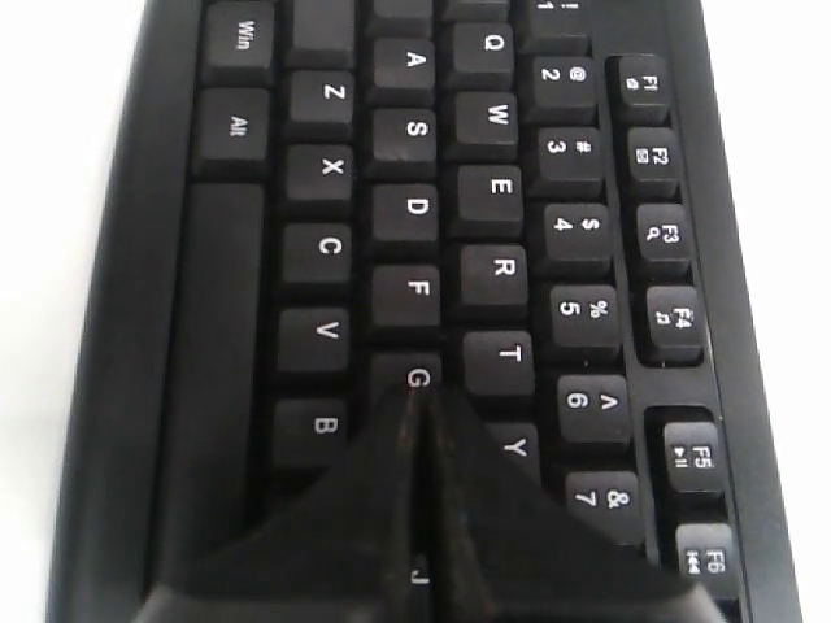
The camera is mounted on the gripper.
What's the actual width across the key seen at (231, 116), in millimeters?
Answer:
~17 millimeters
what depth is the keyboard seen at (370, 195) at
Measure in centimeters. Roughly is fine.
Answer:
~14 centimeters
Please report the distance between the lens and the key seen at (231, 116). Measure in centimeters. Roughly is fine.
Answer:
~15 centimeters
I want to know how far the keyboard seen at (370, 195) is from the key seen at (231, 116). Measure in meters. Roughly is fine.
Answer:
~0.04 meters
